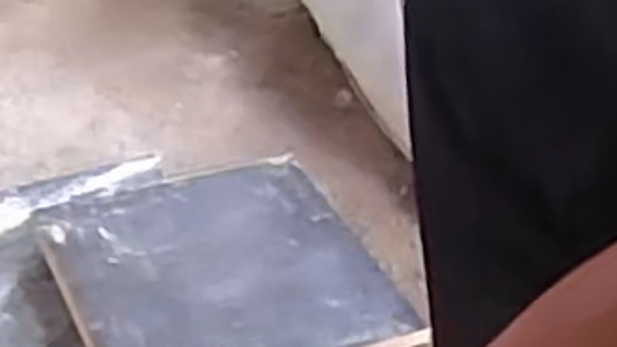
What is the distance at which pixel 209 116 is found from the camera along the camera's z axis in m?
1.113

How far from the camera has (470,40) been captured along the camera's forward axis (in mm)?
565

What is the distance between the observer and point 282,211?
97.7cm

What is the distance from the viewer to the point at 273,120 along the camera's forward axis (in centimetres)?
111.0

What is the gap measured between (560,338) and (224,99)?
2.574 feet

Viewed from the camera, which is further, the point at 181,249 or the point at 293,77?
the point at 293,77

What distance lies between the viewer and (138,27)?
1227 millimetres

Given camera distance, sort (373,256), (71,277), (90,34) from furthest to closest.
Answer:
1. (90,34)
2. (373,256)
3. (71,277)

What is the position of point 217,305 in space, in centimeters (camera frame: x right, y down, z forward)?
(-7.1, 10.2, 86.9)

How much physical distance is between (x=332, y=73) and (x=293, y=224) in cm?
21.2

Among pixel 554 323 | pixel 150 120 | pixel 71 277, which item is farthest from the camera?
pixel 150 120

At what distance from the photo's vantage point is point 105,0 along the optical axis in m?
1.274

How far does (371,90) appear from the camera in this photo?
1033 mm

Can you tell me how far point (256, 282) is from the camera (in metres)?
0.900

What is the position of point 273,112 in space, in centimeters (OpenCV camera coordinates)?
(-3.5, -6.0, 111.8)

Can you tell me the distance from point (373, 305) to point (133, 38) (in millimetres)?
466

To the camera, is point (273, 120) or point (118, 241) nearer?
point (118, 241)

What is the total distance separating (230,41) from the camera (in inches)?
46.78

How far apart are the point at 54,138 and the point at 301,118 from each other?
0.240m

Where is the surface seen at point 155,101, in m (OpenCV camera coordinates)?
(-0.152, -0.072, 1.121)

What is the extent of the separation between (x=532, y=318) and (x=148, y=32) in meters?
0.880

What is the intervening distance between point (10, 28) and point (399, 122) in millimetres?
484

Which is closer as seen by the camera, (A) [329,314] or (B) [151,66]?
(A) [329,314]
